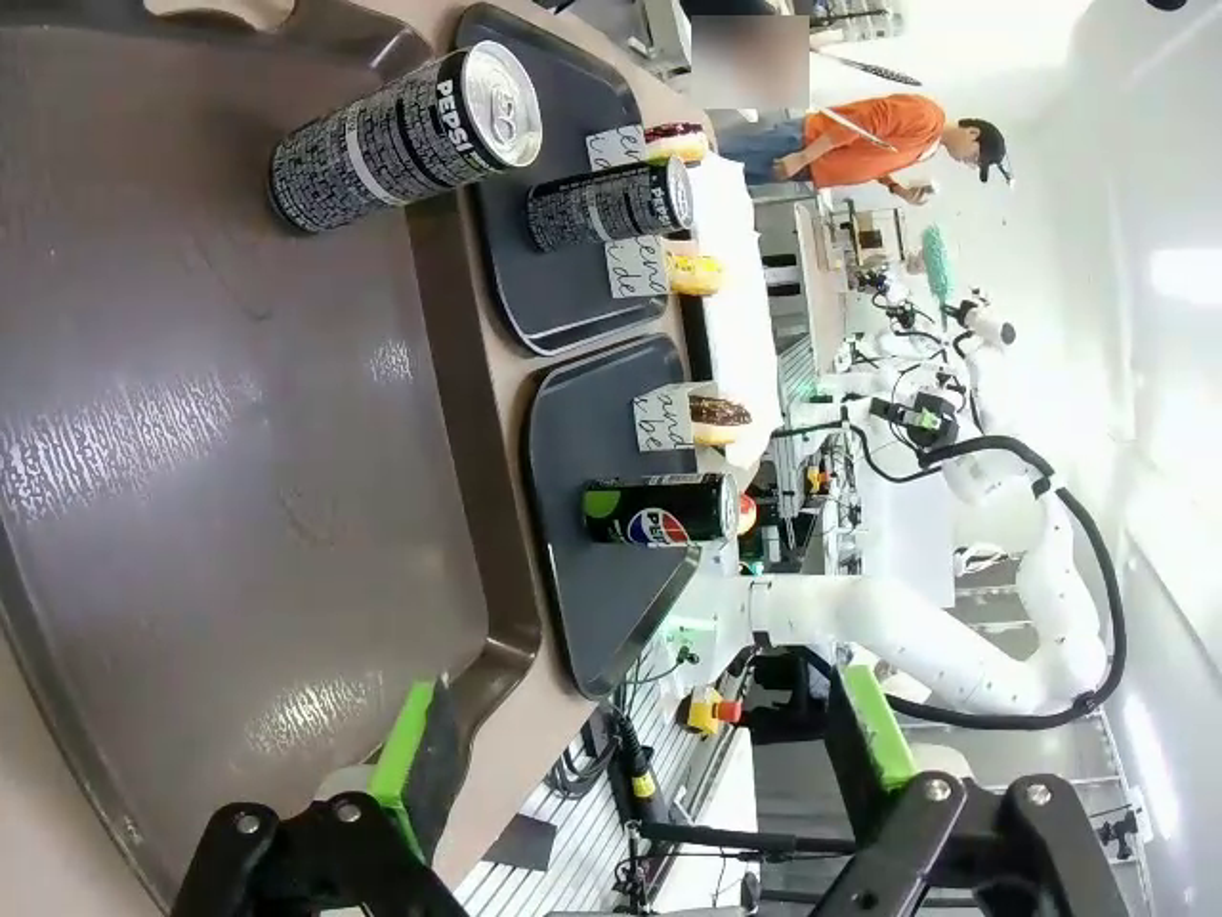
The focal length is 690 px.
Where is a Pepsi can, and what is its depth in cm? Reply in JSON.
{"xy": [673, 511], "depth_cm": 50.1}
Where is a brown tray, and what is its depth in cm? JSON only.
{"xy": [239, 568], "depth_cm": 25.0}
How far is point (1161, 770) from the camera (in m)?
2.831
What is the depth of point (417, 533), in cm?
35.6
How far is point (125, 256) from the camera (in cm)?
19.6
